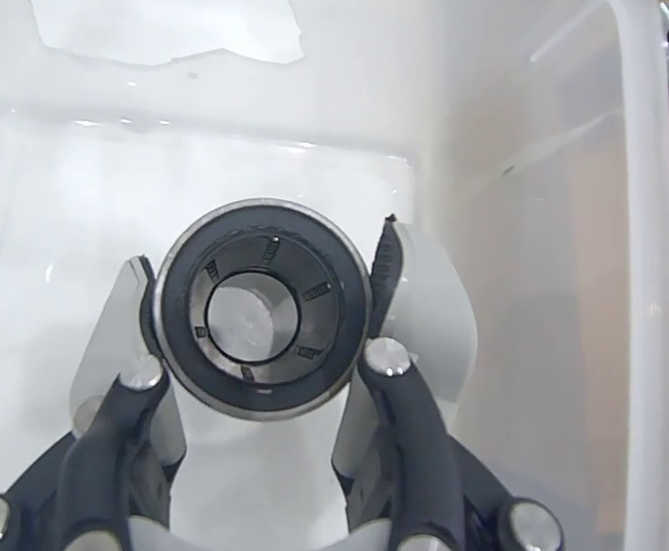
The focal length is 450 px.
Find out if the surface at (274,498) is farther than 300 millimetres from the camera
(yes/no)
No
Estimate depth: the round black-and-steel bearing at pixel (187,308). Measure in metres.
0.102
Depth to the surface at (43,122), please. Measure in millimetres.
161
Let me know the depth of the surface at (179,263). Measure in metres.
0.104
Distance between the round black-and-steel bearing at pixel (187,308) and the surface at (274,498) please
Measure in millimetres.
99
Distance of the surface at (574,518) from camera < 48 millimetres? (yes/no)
No
